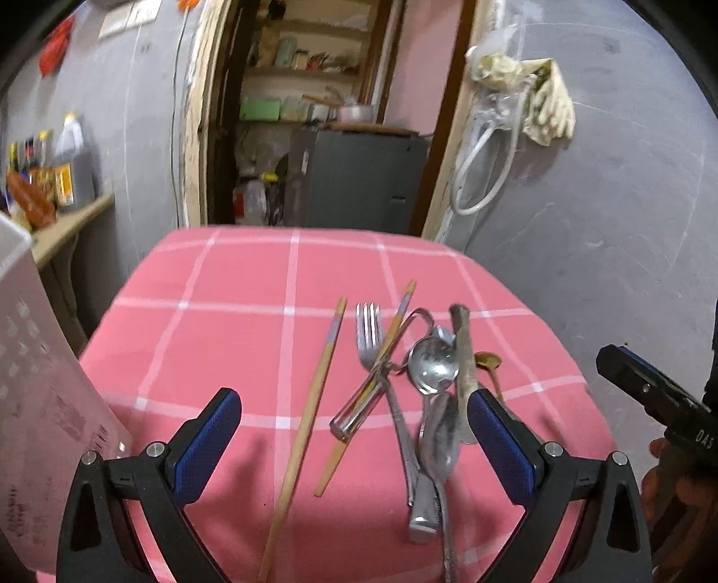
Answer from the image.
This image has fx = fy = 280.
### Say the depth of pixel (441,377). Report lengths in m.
0.200 metres

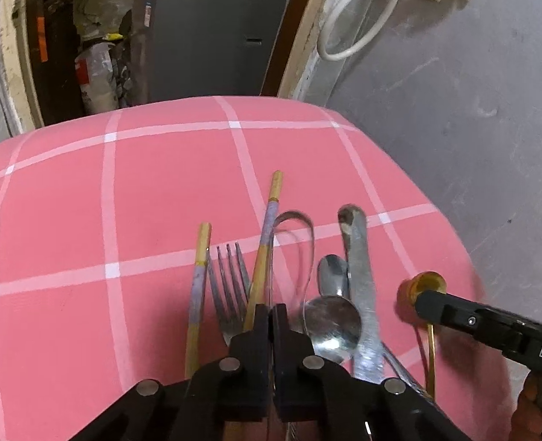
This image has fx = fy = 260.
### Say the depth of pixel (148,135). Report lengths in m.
0.183 metres

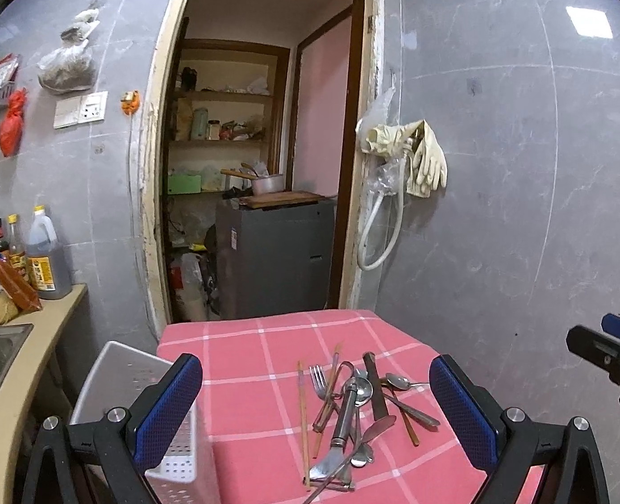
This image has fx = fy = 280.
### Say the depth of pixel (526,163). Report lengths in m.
0.516 metres

